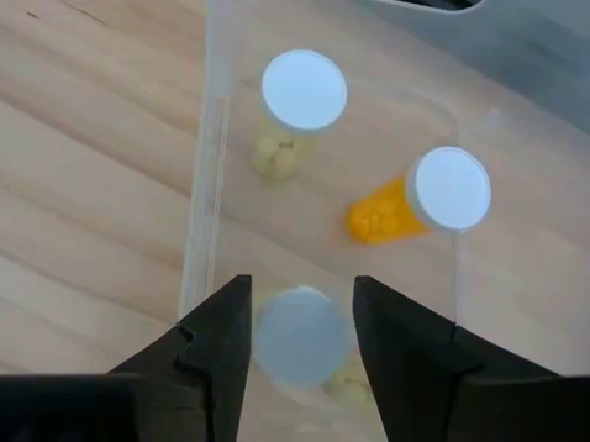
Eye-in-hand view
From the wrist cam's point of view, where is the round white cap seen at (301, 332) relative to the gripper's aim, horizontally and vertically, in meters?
left 0.003 metres, then down 0.004 metres
